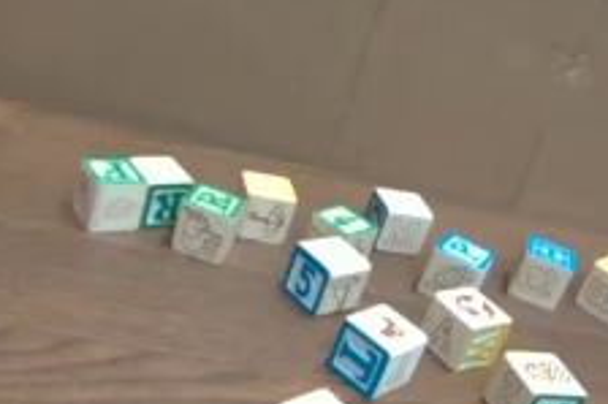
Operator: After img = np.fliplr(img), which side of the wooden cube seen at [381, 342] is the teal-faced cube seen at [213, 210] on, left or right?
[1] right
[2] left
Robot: 1
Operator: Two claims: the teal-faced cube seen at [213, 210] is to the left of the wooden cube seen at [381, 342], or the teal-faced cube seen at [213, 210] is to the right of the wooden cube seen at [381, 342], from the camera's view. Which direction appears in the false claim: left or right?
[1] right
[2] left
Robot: 1
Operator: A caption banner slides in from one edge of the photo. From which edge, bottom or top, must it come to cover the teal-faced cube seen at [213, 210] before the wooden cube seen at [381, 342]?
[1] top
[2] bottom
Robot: 1
